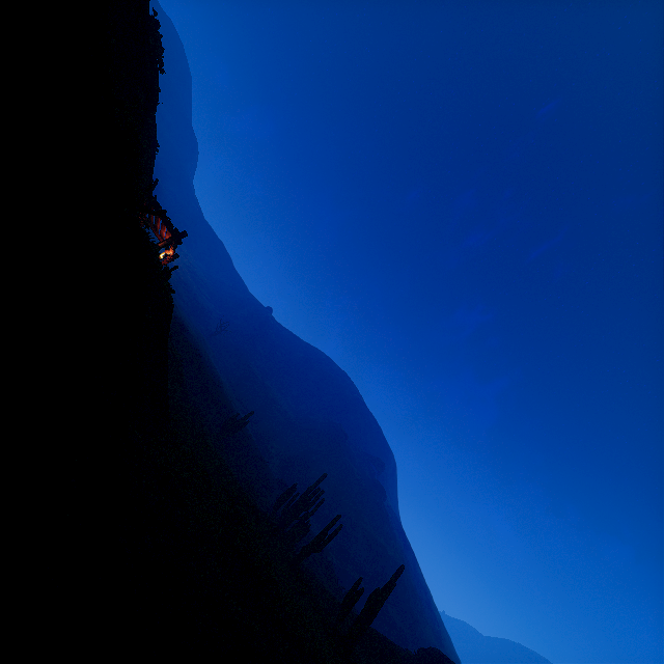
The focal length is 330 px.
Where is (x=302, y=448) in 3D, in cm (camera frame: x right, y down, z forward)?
(-574, 2265, 6444)

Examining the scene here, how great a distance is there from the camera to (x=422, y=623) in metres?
53.2

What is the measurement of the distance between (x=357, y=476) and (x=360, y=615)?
192 ft

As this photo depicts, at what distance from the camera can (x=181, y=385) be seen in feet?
75.4

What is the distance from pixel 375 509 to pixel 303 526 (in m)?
46.6

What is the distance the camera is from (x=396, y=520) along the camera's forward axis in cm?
7894

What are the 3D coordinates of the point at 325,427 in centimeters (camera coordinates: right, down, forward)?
(-157, 2237, 7738)

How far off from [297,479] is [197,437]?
39.8 meters

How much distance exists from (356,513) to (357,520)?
2.04 meters

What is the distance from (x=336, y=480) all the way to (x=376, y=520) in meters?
10.8

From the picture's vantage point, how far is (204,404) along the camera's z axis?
35.4m

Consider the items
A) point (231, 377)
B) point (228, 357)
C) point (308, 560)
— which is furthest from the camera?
point (228, 357)

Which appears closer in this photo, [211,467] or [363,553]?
[211,467]

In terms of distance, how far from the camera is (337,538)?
168 feet

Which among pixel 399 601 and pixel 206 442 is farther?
pixel 399 601

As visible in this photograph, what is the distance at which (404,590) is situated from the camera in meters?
51.8

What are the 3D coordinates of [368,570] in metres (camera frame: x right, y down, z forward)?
(5.43, 35.07, 48.91)

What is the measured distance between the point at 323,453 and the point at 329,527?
49180mm

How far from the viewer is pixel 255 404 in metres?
64.5

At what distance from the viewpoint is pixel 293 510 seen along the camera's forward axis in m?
24.4

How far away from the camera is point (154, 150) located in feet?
59.8

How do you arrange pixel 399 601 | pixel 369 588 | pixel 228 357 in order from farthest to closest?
pixel 228 357
pixel 399 601
pixel 369 588
